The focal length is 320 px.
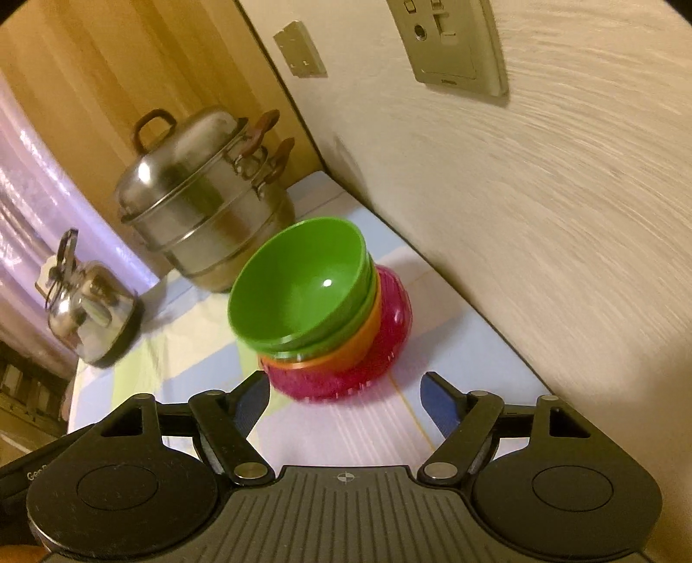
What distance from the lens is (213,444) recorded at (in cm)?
6.5

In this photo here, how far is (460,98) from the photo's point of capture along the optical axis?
176 mm

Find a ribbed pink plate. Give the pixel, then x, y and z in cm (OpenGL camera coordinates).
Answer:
(372,351), at (2.8, -5.5, -33.6)

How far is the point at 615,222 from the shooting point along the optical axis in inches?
4.61

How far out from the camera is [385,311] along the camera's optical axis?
34.7cm

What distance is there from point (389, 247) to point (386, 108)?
23.3 cm

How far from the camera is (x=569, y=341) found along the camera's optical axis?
0.211 metres

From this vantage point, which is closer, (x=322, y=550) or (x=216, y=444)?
(x=322, y=550)

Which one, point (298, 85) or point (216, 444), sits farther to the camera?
point (298, 85)

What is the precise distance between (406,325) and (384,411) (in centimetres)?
9.7

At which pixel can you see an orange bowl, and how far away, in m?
[342, 351], 0.294 m

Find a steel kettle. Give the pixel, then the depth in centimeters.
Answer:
[91, 316], 50.8 centimeters

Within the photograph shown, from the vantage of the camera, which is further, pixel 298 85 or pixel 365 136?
pixel 298 85

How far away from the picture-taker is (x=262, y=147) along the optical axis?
50.8cm

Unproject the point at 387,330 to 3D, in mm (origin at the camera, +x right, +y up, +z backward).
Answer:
(44, -34, -338)

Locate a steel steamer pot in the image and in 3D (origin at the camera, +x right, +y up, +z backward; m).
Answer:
(203, 204), at (-0.213, 0.142, -0.440)

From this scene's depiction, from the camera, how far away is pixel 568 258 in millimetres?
170

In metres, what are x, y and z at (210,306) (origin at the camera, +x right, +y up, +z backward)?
(-0.256, -0.016, -0.575)

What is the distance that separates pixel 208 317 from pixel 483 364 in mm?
468

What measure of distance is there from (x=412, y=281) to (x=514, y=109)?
0.990 ft

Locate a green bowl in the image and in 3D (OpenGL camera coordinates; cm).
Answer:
(299, 282), at (-5.3, 1.9, -36.6)

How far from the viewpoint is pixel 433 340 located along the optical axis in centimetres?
36.4
